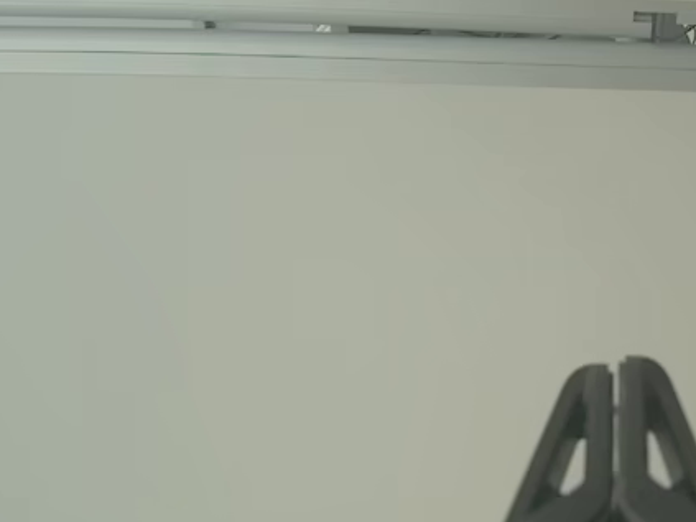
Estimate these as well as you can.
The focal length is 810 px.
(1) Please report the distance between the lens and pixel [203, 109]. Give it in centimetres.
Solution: Roughly 73.1 centimetres.
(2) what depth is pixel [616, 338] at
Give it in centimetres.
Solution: Pixel [616, 338] sits about 72.2 centimetres away.
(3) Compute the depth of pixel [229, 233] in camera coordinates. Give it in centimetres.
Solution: About 78.0 centimetres from the camera.
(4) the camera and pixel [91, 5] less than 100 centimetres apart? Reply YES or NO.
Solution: YES
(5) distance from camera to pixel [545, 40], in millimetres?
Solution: Pixel [545, 40] sits about 616 millimetres away.
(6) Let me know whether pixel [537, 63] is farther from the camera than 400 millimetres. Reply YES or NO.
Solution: YES
